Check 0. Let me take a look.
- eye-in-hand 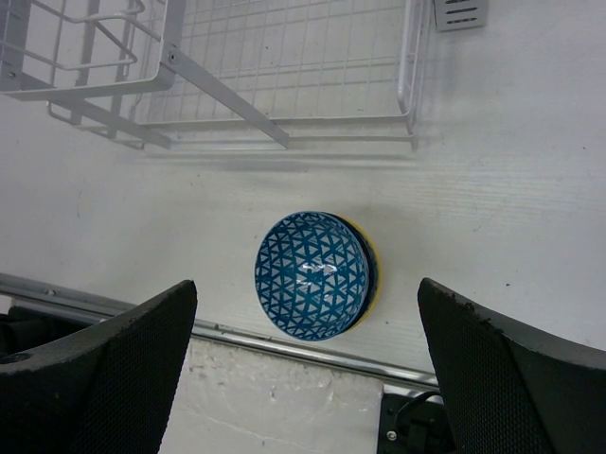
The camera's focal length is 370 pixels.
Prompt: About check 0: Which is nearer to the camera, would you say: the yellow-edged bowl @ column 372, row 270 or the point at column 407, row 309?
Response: yellow-edged bowl @ column 372, row 270

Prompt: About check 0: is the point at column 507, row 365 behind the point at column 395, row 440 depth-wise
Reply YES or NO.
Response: NO

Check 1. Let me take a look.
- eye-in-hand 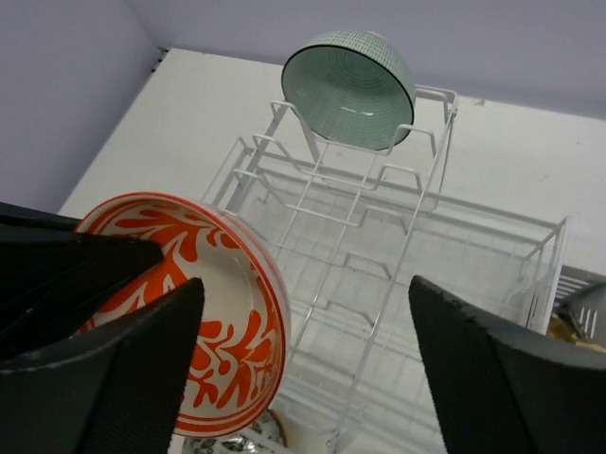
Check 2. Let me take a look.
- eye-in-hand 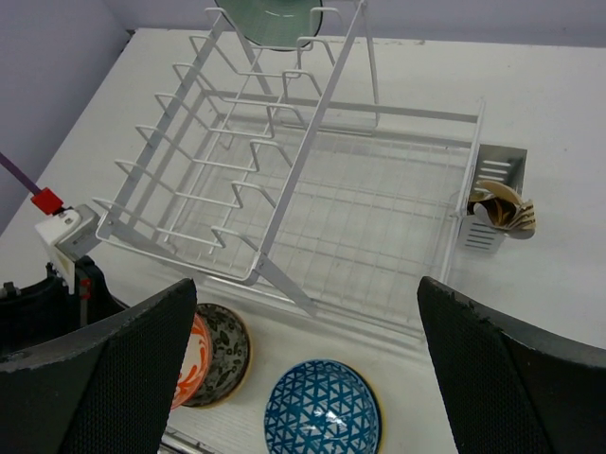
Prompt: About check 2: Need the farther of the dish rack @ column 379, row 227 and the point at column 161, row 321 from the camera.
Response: dish rack @ column 379, row 227

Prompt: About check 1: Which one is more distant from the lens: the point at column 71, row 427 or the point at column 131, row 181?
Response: point at column 131, row 181

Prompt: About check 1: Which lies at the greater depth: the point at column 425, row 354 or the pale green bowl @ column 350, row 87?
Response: pale green bowl @ column 350, row 87

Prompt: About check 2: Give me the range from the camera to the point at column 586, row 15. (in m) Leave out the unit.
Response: 0.548

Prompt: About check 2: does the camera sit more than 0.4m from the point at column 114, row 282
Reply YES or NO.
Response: YES

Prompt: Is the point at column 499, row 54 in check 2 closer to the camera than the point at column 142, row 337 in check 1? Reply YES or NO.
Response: NO

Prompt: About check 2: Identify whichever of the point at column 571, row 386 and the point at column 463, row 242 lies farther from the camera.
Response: point at column 463, row 242

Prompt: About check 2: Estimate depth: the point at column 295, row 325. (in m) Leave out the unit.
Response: 0.490

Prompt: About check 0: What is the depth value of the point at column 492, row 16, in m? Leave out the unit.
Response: 0.379

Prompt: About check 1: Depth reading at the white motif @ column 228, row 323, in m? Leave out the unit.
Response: 0.199

